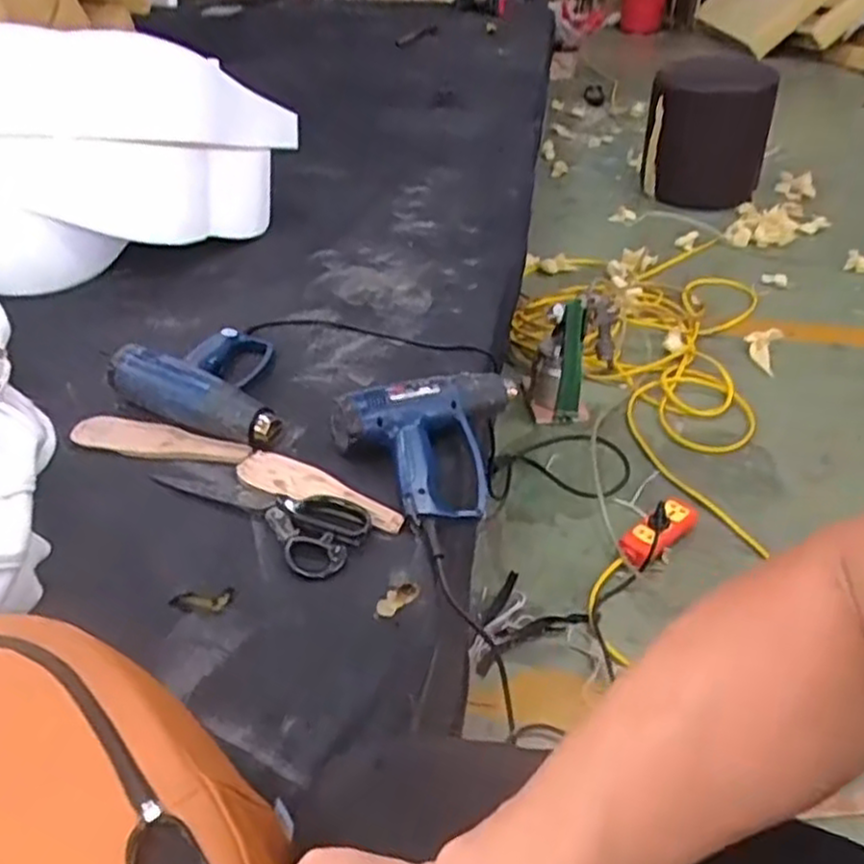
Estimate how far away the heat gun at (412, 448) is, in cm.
89.7
